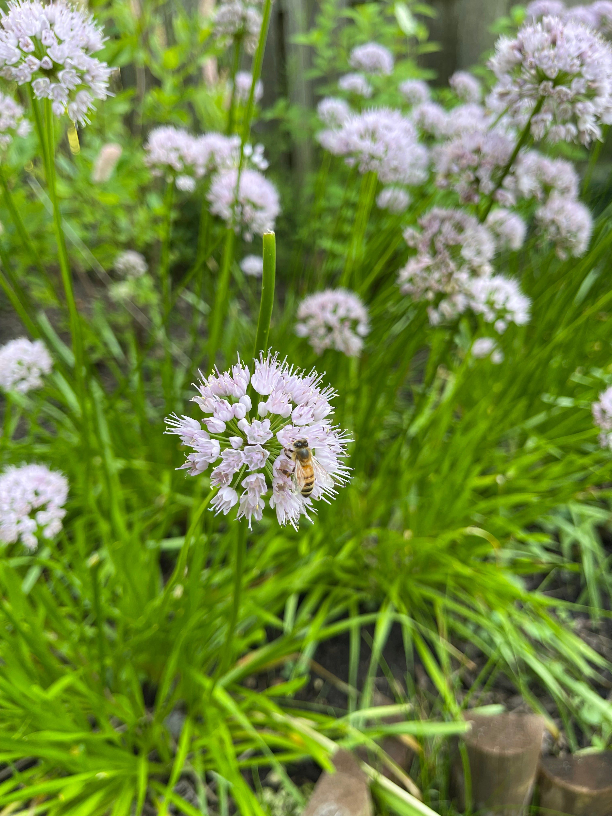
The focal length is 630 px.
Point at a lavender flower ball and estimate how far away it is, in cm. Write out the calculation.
Position in the image: (263, 438)
Opposite edges: (197, 386), (333, 497)
Apparent span = sqrt((333 - 197)^2 + (497 - 386)^2) = 176 px
Actual span ≈ 3.9 cm
Depth = focal length * actual span / apparent span = 630 * 3.9 / 176 = 14.0 cm
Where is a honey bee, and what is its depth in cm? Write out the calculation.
Position in the image: (307, 468)
Opposite edges: (294, 442), (313, 487)
Apparent span = sqrt((313 - 294)^2 + (487 - 442)^2) = 49 px
Actual span ≈ 1.2 cm
Depth = focal length * actual span / apparent span = 630 * 1.2 / 49 = 15.4 cm
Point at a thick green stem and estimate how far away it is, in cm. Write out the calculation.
Position in the image: (237, 597)
Opposite edges: (222, 674), (243, 519)
Apparent span = sqrt((243 - 222)^2 + (674 - 519)^2) = 156 px
Actual span ≈ 4.4 cm
Depth = focal length * actual span / apparent span = 630 * 4.4 / 156 = 17.8 cm
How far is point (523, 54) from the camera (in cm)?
22.5
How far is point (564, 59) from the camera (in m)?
0.214
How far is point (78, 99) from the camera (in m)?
0.193
